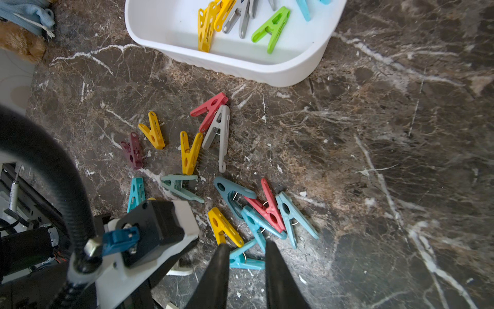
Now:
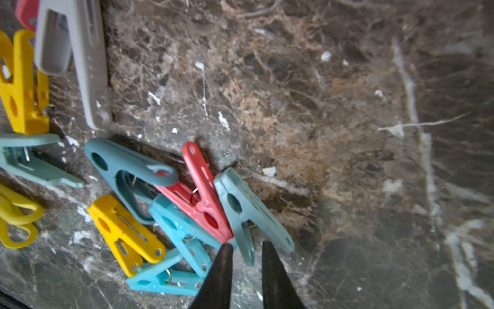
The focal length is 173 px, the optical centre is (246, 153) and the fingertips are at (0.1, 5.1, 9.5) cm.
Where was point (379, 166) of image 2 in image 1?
[360, 190]
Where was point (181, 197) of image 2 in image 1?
[258, 205]
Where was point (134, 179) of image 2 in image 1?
[234, 196]
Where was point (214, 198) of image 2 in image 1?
[275, 206]
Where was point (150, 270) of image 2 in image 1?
[235, 252]
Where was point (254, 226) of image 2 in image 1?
[296, 223]
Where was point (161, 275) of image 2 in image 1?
[241, 256]
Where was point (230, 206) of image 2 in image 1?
[283, 210]
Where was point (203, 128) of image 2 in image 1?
[269, 172]
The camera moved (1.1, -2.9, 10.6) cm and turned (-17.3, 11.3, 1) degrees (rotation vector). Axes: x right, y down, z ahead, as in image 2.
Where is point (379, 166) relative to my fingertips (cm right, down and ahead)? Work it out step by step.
Same point in image 1: (360, 190)
Lens distortion: small
Corrected for the turn = (360, 190) rotated by (17.3, -11.3, -1) degrees = (315, 135)
Disparity in x = 315 - 379 = -64 px
Pixels from centre = 315 - 246 = 69 px
Depth = (focal length × move right - pixels from centre × move ahead) / disparity = (173 × 1.1 - 69 × 10.6) / (-64) = (190.3 - 731.4) / (-64) = -541.1 / (-64) = 8.5 cm
Right of the camera = (x - centre x) × depth / focal length = (379 - 246) × 8.5 / 173 = 6.5 cm
Down from the camera = (y - centre y) × depth / focal length = (166 - 153) × 8.5 / 173 = 0.6 cm
Offset = (right, down, depth) - fingertips = (6.5, 0.6, 8.5) - (0.1, 5.1, 9.5) = (6.4, -4.5, -1.0) cm
Would the fingertips close on that exact spot? no
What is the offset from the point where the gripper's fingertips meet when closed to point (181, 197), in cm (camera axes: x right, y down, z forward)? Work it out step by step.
Same point in image 1: (258, 205)
Lens distortion: small, but non-square pixels can throw off triangulation
Estimated depth ≈ 9.8 cm
Right of the camera ≈ -3.7 cm
Down from the camera ≈ 2.3 cm
Offset = (right, down, depth) - fingertips = (-3.7, 2.3, 9.8) - (0.1, 5.1, 9.5) = (-3.8, -2.8, 0.3) cm
Would the fingertips close on that exact spot? no
